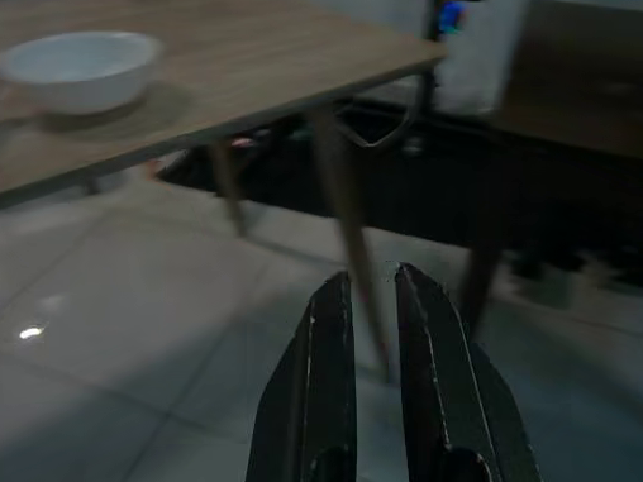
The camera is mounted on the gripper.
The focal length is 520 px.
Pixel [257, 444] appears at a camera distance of 0.08 metres.
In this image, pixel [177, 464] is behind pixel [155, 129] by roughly 0.41 metres.
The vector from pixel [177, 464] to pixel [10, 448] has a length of 0.30 metres.
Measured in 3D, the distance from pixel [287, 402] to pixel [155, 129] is 0.48 metres.
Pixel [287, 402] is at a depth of 0.07 metres.
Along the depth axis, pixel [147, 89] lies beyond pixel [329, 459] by 0.52 metres.
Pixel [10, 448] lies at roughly 0.94 metres from the camera.
